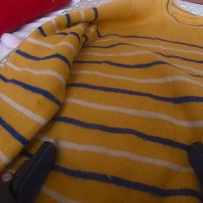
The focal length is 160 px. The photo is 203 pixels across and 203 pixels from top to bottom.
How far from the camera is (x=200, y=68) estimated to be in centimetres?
15.0

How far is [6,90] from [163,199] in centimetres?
16.7

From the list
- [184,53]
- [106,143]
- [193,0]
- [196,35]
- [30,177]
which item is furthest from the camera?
[193,0]

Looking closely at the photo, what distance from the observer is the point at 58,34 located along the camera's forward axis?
17.5 cm

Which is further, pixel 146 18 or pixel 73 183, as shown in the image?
pixel 146 18

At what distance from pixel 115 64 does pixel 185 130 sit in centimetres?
10.1

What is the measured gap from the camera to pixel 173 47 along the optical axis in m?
0.186

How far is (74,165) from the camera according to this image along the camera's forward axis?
9.3 cm

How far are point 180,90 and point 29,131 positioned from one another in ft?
0.414

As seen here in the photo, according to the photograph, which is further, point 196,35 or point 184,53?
point 196,35

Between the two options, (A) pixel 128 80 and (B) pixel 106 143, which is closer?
(B) pixel 106 143

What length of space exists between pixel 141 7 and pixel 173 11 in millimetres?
86

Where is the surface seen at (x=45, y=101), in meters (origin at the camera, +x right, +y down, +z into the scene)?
(-0.046, 0.000, 0.123)

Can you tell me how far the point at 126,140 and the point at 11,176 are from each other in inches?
3.03

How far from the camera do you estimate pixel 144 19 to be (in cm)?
25.0

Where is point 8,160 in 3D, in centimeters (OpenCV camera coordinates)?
(-6.9, 4.2, 9.4)

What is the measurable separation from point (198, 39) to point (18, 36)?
36.2cm

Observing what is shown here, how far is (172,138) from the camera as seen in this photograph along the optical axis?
10.1 centimetres

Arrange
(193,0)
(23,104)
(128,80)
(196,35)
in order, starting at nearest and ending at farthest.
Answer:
(23,104) → (128,80) → (196,35) → (193,0)

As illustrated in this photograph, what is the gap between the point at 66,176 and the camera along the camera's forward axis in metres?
0.088

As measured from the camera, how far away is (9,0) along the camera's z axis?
0.274 metres

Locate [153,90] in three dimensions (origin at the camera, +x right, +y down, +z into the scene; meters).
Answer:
(0.046, -0.010, 0.133)

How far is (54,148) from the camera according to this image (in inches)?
3.94
